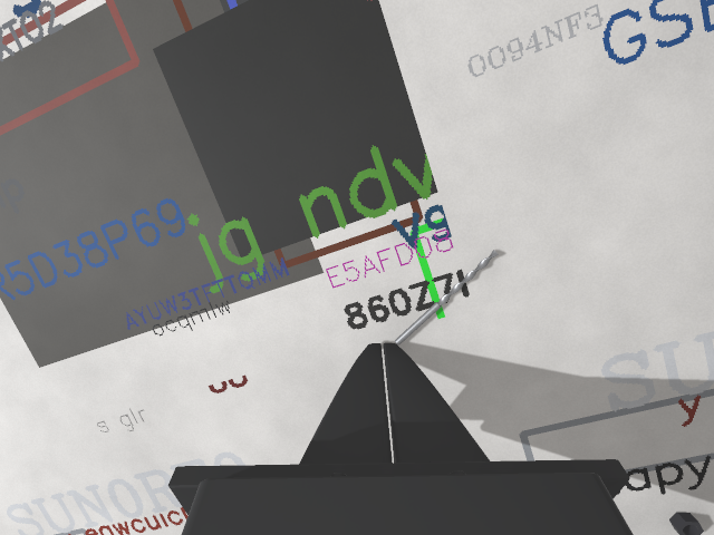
I want to know how far the nut at x=685, y=524 is from the camera. A rough figure will do.

Approximately 15 cm.

I want to know how far the surface at x=297, y=29 is from the camera. A rough figure will do.

13 cm or so.

what is distance of the surface at x=608, y=166 to the camera
A rough figure will do.

It's 13 cm away.

Distance of the surface at x=297, y=29 relative to the nut at x=685, y=524? A rough figure will do.

About 28 cm, straight-line.

